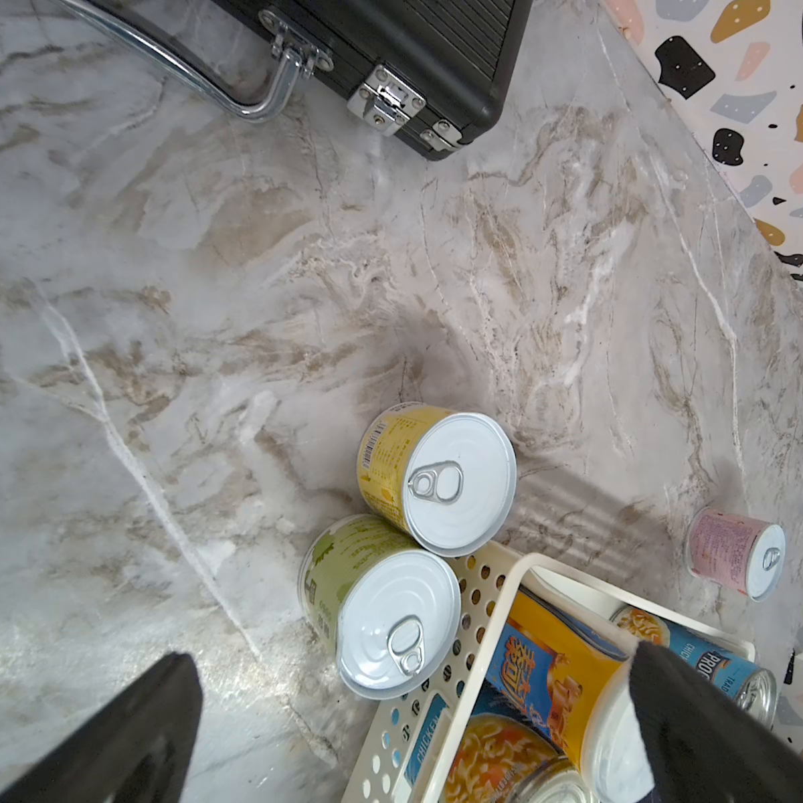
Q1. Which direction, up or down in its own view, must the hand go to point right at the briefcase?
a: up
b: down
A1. a

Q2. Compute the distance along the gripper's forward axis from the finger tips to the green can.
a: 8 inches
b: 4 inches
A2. b

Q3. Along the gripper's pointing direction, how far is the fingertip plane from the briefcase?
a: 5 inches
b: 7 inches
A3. b

